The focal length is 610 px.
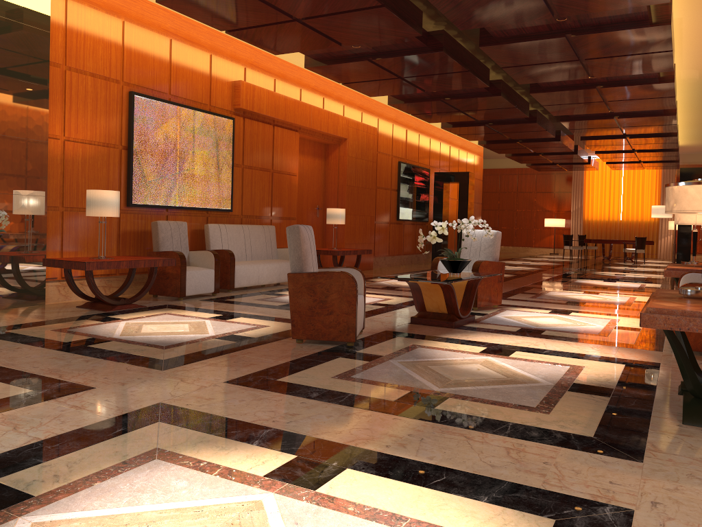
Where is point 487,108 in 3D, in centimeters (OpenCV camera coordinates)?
(262, -249, 1162)

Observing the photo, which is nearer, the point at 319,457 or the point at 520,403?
the point at 319,457

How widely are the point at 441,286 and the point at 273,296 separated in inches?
117

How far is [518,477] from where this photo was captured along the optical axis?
7.84ft

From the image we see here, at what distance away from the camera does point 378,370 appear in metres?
4.10

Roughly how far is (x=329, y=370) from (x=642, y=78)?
7858 millimetres

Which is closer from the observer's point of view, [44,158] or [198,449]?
[198,449]

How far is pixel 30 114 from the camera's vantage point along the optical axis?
648 cm

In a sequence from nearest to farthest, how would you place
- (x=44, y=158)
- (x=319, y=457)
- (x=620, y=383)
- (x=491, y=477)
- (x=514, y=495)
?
(x=514, y=495)
(x=491, y=477)
(x=319, y=457)
(x=620, y=383)
(x=44, y=158)

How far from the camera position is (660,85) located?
9419 millimetres

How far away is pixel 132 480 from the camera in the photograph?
226 cm

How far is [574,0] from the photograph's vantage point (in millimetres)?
6065

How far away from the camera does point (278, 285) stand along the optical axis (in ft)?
31.5

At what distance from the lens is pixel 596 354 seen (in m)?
4.85

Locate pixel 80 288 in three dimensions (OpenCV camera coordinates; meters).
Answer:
(-3.21, 0.59, 7.21)

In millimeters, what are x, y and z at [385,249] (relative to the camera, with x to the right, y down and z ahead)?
(824, 244, 14458)

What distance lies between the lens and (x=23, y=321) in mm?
5607

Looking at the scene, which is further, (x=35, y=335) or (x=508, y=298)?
(x=508, y=298)

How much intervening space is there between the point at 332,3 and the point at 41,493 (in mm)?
5459

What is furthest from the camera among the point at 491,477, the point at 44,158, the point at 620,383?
the point at 44,158

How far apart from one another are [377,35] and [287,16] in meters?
1.18

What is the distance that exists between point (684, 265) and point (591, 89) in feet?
11.9

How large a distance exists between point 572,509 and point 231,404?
180 cm
